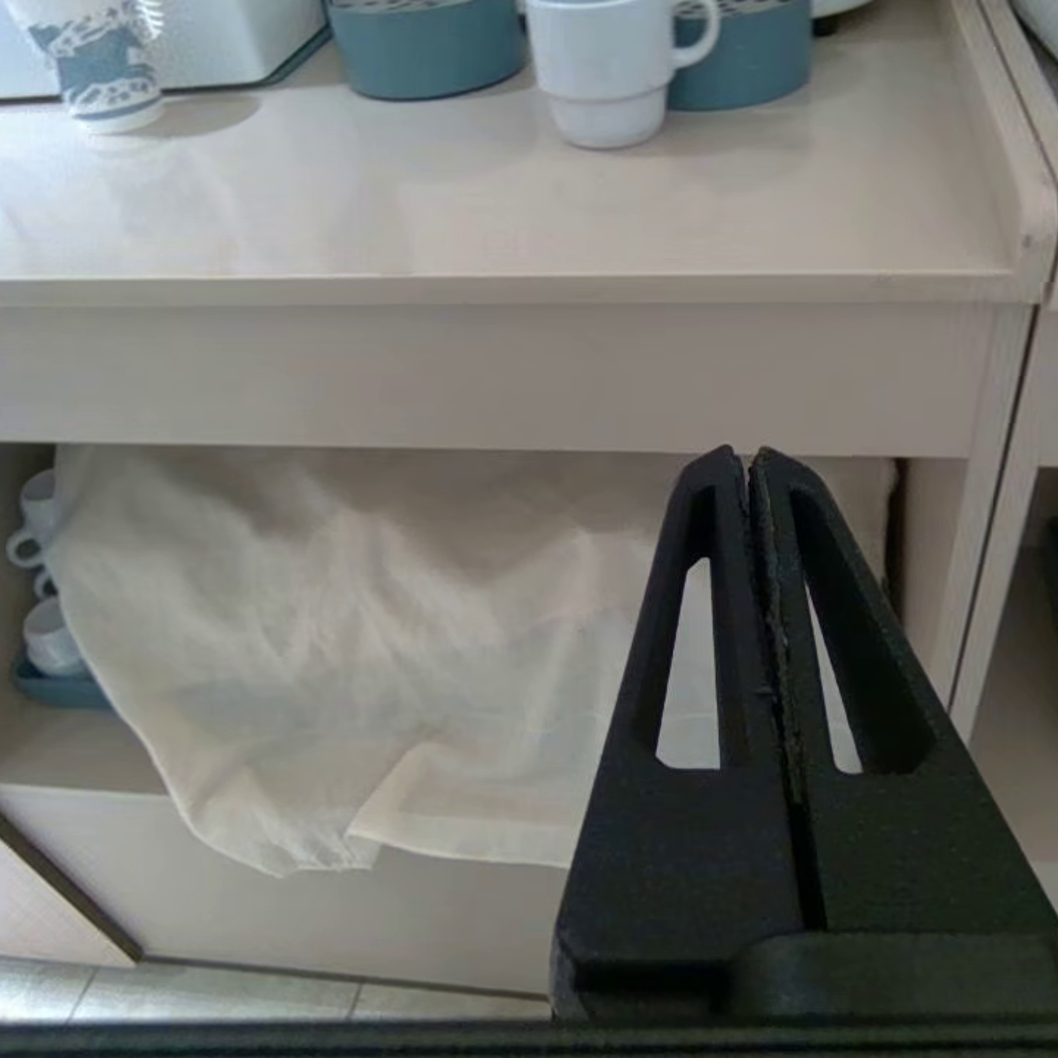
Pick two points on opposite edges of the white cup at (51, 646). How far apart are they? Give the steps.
Real size: about 6.7 cm
Edge pixels: (34, 609), (64, 676)
Apparent size = sqrt((64 - 34)^2 + (676 - 609)^2) = 73 px
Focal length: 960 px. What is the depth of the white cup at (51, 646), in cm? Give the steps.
Distance = focal length * real size / apparent size = 960 * 6.7 / 73 = 88.1 cm
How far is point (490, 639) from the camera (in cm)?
73.9
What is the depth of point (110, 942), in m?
1.03
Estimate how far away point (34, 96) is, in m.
0.65
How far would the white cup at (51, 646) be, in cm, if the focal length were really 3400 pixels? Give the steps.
Distance = focal length * real size / apparent size = 3400 * 6.7 / 73 = 312.1 cm
